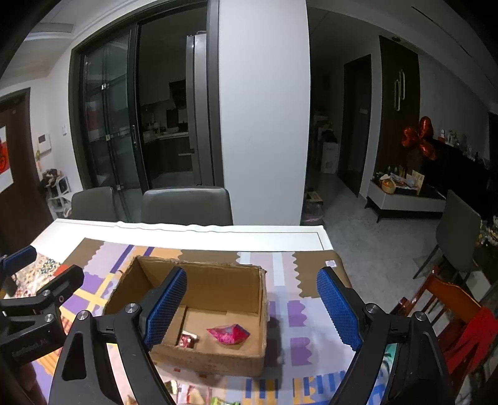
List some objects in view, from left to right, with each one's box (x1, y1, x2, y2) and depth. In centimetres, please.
1. dark gray chair: [71, 187, 118, 222], 74.4 cm
2. cardboard box: [104, 256, 268, 377], 32.8 cm
3. dark gray chair: [141, 186, 233, 226], 67.5 cm
4. small red candy packet: [207, 324, 250, 345], 28.3 cm
5. cardboard box: [305, 191, 323, 205], 192.4 cm

